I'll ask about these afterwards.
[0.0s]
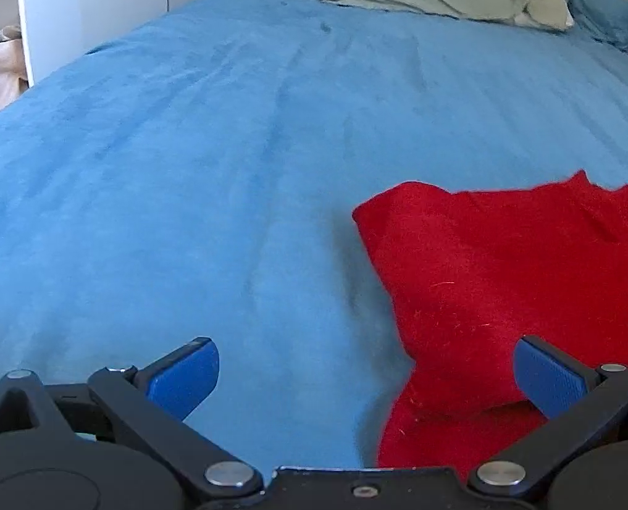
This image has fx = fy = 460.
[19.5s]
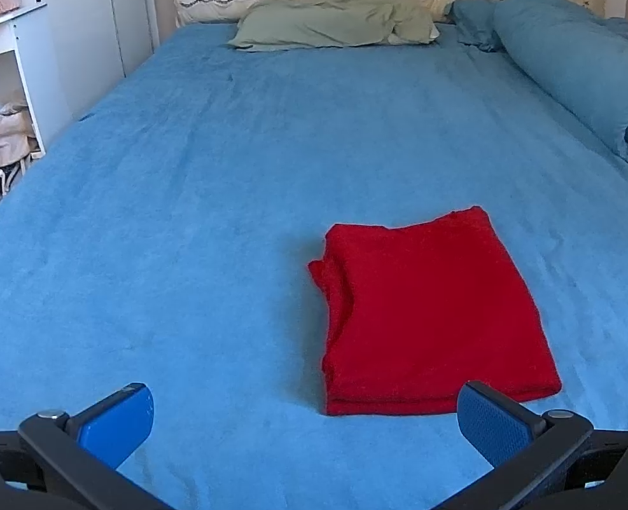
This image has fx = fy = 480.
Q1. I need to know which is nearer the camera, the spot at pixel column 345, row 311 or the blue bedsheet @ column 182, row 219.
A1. the spot at pixel column 345, row 311

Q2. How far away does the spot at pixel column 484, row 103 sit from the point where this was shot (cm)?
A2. approximately 96.8 centimeters

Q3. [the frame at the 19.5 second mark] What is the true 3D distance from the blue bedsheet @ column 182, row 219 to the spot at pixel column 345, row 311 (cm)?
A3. approximately 30.8 centimeters

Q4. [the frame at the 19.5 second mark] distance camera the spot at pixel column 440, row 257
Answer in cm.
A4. approximately 52.8 centimeters

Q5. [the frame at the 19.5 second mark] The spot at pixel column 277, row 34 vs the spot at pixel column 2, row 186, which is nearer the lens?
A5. the spot at pixel column 2, row 186

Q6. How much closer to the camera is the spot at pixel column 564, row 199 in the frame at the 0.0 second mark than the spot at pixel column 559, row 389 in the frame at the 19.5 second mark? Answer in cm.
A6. 6.6 centimeters

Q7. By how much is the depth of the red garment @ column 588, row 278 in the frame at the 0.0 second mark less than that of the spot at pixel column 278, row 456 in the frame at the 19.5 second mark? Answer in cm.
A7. 12.7 centimeters

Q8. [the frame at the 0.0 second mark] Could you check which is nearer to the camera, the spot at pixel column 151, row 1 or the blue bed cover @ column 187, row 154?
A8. the blue bed cover @ column 187, row 154

